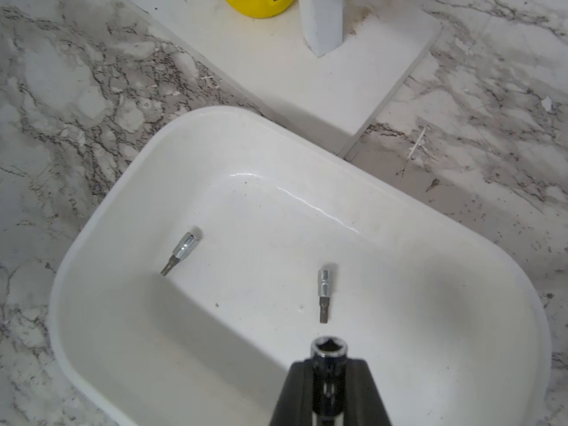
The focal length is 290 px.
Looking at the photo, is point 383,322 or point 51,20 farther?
point 51,20

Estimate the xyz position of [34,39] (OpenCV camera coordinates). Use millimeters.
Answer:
(-238, -156, 317)

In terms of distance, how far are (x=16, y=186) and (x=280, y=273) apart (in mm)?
237

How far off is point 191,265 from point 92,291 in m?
0.061

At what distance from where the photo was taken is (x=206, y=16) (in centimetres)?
27.1

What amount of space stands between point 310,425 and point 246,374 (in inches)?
5.39

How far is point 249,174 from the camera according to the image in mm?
237

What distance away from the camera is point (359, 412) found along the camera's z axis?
71 millimetres

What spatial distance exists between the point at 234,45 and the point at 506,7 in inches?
9.75

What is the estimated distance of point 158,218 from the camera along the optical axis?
8.52 inches

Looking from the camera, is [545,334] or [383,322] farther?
[383,322]

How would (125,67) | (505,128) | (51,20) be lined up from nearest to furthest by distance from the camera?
(505,128) < (125,67) < (51,20)

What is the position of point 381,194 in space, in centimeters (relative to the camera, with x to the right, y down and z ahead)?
(5.5, -1.0, 16.0)

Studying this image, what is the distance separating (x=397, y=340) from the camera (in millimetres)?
191

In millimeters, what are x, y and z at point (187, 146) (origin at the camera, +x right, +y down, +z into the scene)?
(-61, -41, 200)

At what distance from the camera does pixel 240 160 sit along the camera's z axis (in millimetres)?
227

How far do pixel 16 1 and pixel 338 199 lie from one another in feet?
1.264

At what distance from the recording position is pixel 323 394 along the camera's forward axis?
0.088 m

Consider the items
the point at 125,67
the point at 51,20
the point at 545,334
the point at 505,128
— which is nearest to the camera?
the point at 545,334

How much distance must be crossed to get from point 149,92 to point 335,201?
0.647 ft

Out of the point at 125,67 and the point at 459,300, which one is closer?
the point at 459,300

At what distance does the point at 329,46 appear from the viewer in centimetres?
23.6

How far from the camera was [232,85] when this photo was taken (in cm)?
26.7
